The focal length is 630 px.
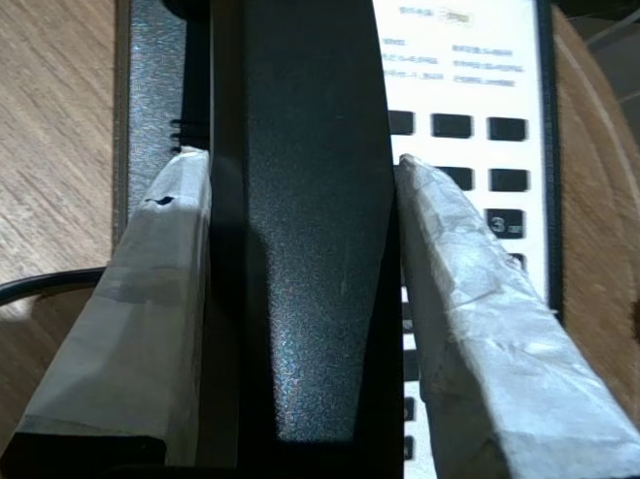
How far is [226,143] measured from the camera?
0.330 ft

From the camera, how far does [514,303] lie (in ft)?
0.263

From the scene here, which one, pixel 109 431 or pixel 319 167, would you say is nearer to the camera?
pixel 109 431

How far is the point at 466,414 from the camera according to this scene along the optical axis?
0.071 m

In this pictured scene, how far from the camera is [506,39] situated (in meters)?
0.232

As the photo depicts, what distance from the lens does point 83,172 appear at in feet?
0.716

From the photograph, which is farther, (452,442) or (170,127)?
(170,127)

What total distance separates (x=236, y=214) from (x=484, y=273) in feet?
0.121

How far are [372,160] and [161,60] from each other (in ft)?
0.341

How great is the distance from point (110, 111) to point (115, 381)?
0.181m

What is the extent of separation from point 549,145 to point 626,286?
10.3cm

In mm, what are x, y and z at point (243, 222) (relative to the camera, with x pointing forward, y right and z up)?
(96, -12, 3)

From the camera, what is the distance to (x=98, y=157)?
221 mm

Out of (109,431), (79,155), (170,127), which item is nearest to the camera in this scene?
(109,431)

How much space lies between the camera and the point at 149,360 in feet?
0.219

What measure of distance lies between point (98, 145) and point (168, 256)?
15.7 centimetres

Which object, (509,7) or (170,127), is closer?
(170,127)

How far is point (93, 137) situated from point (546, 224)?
0.166 metres

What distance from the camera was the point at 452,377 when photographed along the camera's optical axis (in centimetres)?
7.6

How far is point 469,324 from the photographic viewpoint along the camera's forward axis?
3.00 inches

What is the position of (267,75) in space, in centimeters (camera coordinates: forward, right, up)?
(10.2, -0.9, 2.7)

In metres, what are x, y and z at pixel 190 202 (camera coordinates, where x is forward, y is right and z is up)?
(0.091, -0.019, 0.006)

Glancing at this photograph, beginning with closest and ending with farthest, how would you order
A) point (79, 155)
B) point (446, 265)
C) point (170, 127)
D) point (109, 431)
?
point (109, 431), point (446, 265), point (170, 127), point (79, 155)
